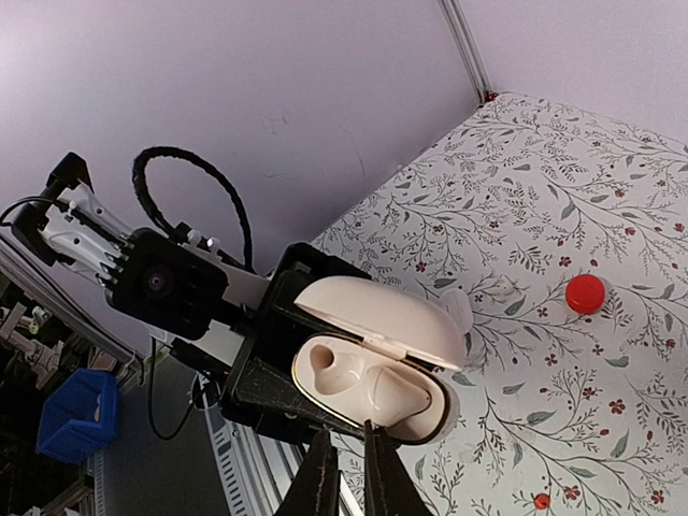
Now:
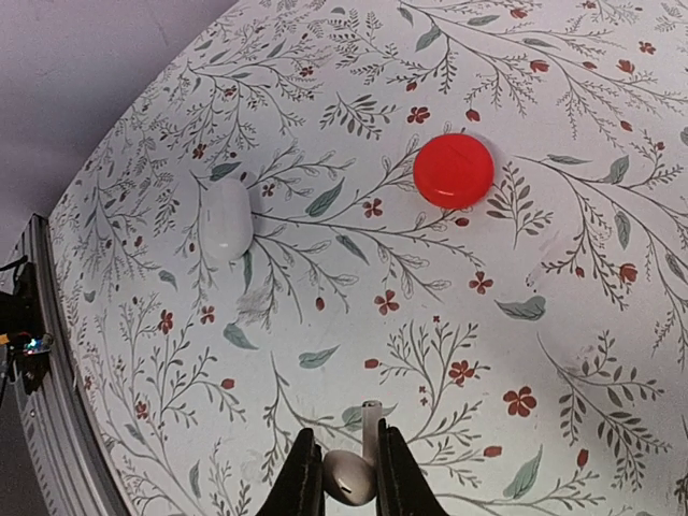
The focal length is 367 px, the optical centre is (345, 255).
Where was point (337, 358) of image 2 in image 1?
[524, 388]
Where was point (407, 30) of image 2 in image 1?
[555, 203]
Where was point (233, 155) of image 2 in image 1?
[450, 273]
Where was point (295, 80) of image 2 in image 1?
[487, 229]
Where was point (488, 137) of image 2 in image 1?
[602, 275]
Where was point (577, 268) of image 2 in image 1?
[644, 342]
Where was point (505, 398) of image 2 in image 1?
[610, 405]
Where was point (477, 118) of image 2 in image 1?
[596, 265]
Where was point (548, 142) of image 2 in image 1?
[633, 277]
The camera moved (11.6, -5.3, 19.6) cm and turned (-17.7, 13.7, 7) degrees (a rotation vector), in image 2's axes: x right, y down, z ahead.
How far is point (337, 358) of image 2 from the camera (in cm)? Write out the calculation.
Match in image 1: (524, 388)
Lens distortion: too large to triangulate
Depth by eye ≈ 20.7 cm
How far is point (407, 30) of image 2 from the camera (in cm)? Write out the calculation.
Match in image 1: (555, 203)
Lens distortion: too large to triangulate
Depth by eye ≈ 28.4 cm
